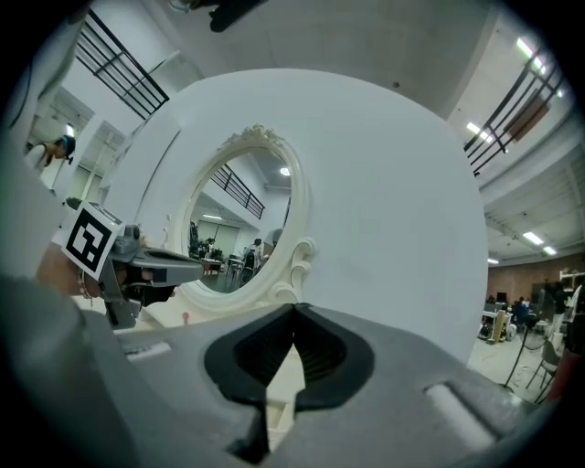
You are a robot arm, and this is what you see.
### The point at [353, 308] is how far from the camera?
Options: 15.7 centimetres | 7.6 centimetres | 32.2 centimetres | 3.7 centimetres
32.2 centimetres

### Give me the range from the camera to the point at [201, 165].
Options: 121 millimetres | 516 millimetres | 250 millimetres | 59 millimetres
516 millimetres

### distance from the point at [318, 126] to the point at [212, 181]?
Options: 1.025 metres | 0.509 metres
0.509 metres

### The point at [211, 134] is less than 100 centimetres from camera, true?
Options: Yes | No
Yes

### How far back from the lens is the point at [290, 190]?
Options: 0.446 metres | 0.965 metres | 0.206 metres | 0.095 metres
0.446 metres

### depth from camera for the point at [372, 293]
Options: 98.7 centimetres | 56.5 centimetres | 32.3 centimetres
32.3 centimetres

